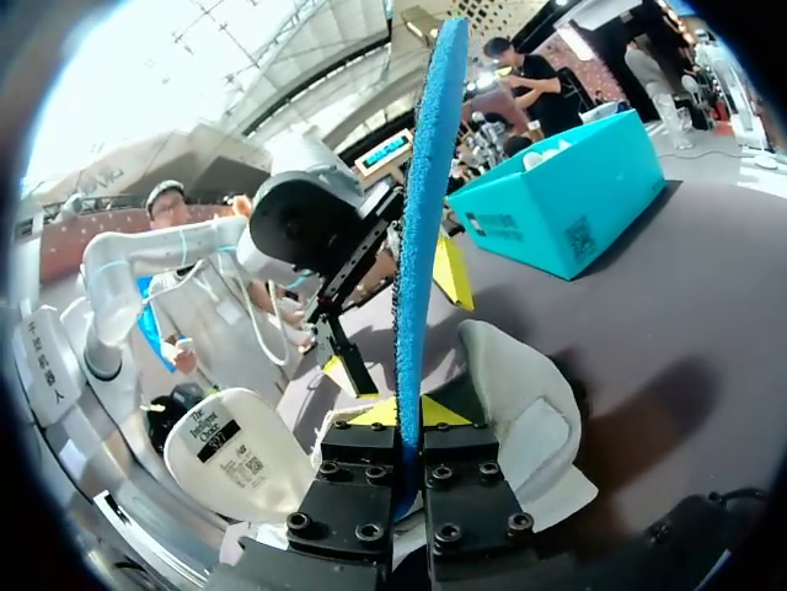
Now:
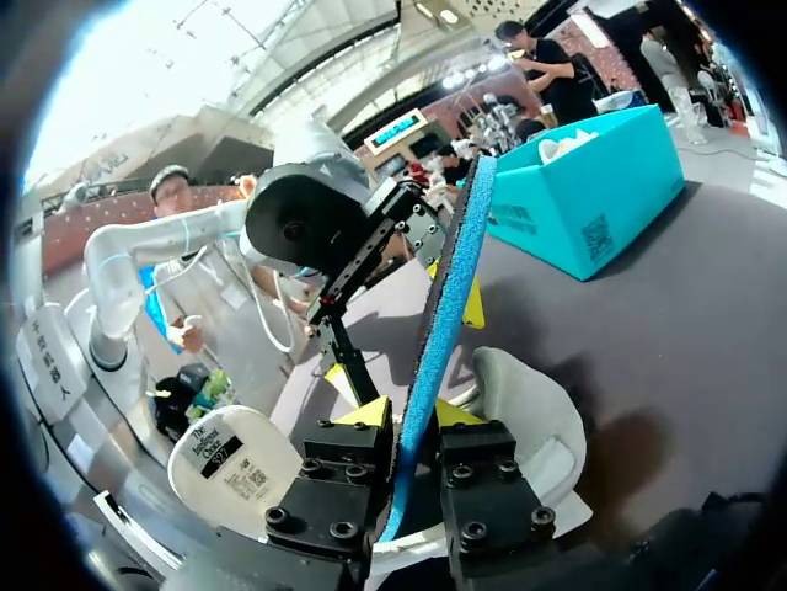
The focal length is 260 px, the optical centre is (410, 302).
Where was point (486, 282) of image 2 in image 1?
[477, 289]
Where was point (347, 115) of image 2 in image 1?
[338, 135]
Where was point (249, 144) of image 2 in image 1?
[241, 164]
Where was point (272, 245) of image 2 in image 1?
[274, 246]
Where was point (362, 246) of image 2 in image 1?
[357, 247]
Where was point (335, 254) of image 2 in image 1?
[331, 256]
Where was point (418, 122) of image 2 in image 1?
[408, 142]
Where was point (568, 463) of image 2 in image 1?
[562, 430]
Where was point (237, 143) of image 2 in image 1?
[231, 163]
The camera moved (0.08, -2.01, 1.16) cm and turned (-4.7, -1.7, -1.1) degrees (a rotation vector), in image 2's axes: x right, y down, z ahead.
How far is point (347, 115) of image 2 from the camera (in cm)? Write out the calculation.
Same point in image 1: (338, 135)
Lens distortion: too large to triangulate
Estimated depth ≈ 548.4 cm
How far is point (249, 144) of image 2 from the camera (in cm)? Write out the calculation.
Same point in image 1: (241, 164)
Lens distortion: too large to triangulate
Estimated depth ≈ 424.0 cm
